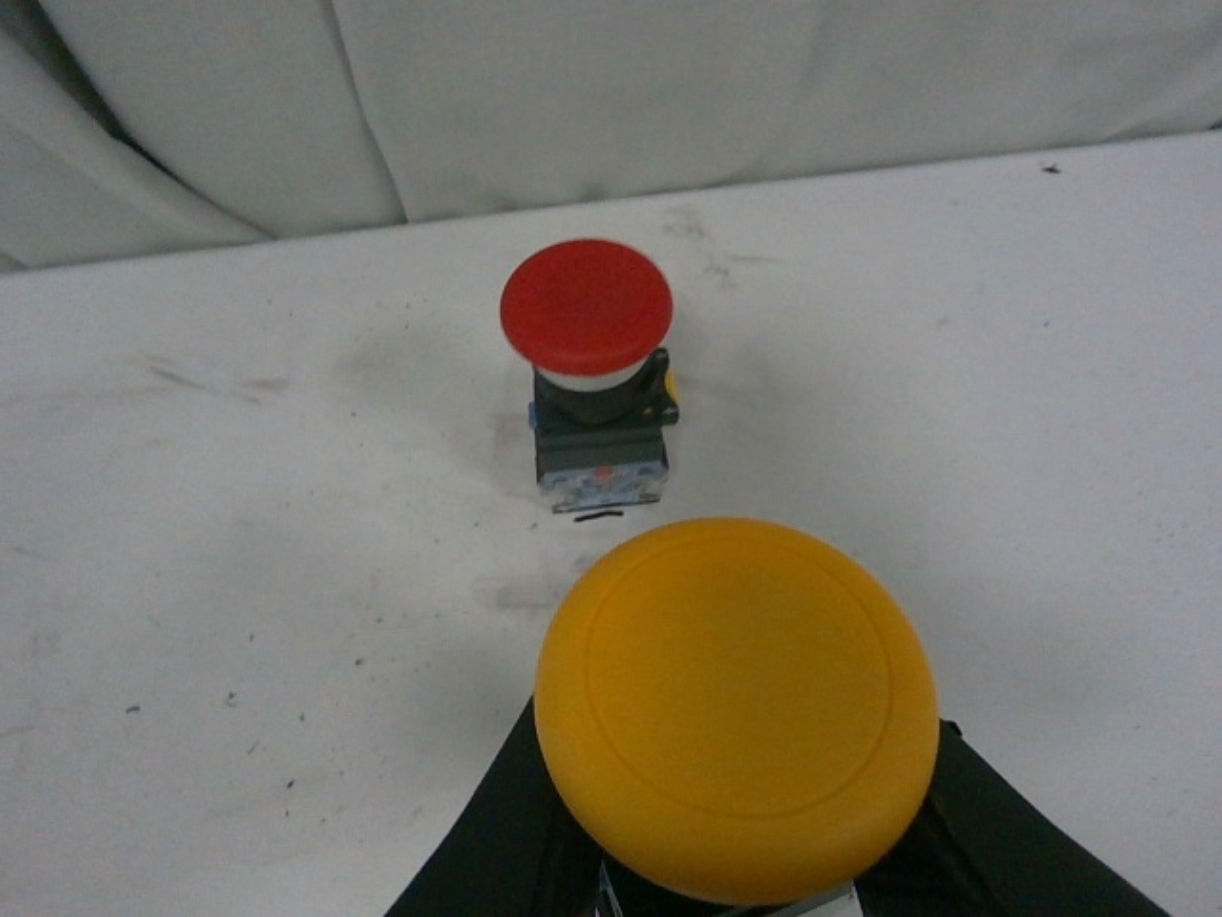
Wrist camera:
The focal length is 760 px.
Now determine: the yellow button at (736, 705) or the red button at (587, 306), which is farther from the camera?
The red button, it's more distant.
